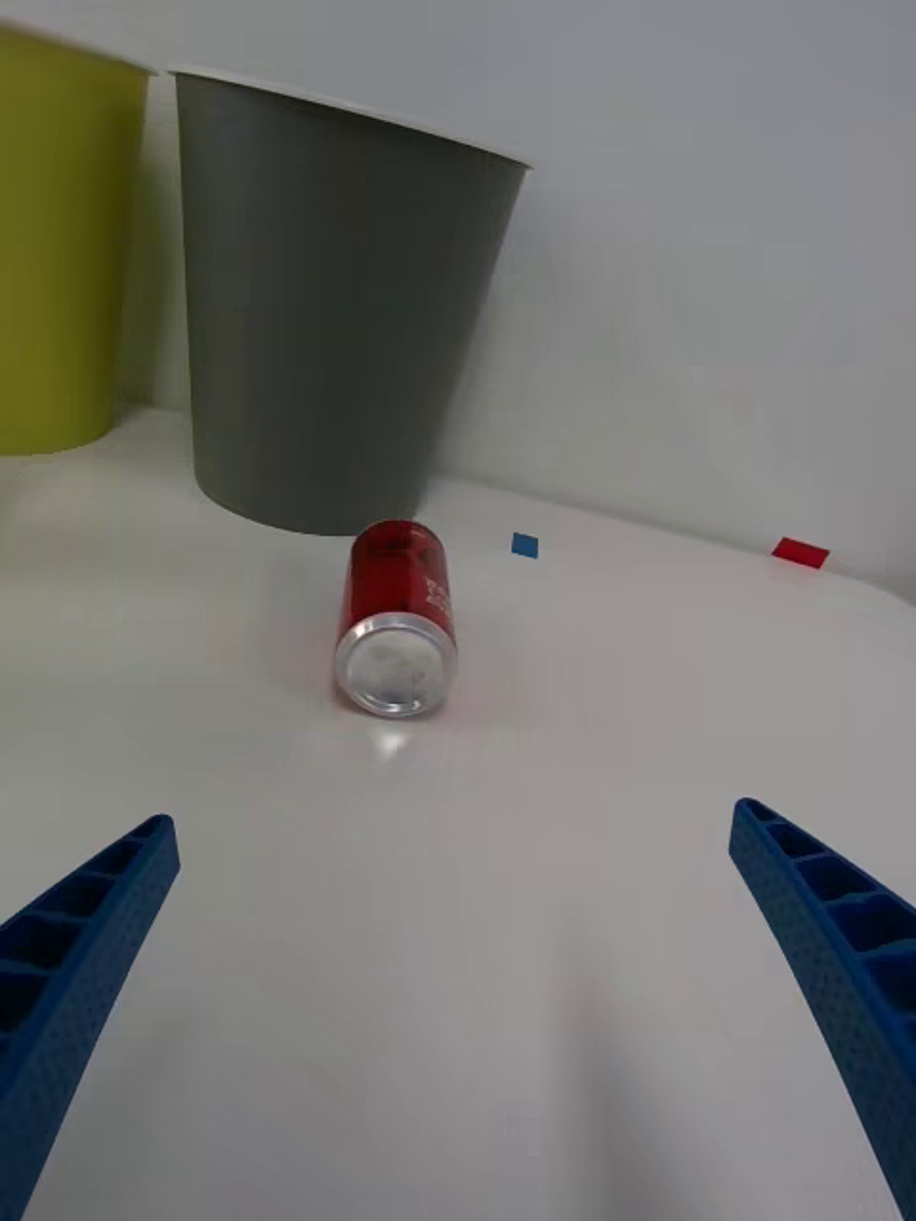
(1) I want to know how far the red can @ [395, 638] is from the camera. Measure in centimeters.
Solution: 30.9 centimeters
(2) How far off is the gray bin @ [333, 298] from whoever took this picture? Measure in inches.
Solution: 15.7 inches
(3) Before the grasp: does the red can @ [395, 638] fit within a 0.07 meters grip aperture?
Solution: Yes
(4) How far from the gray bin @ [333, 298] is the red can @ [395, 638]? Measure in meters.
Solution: 0.204 meters
